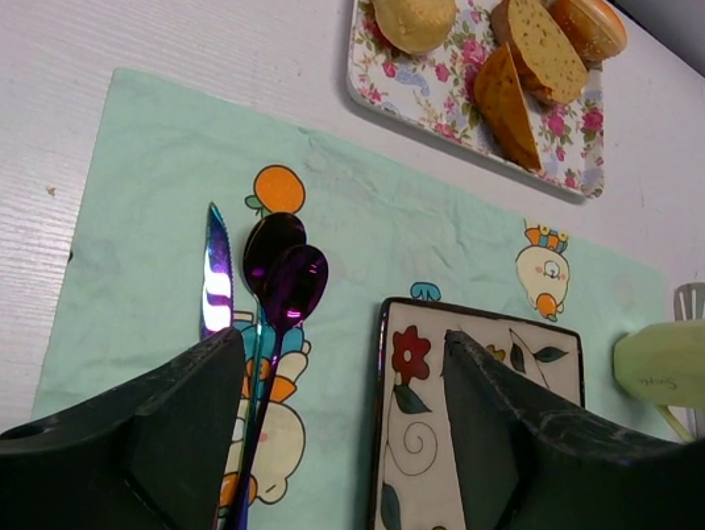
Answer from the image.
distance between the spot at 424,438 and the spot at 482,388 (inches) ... 10.9
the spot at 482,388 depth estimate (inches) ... 3.9
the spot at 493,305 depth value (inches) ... 16.7
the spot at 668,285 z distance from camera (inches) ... 22.6
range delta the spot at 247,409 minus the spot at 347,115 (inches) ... -3.0
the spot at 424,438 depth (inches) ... 14.1
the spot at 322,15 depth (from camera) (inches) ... 15.2
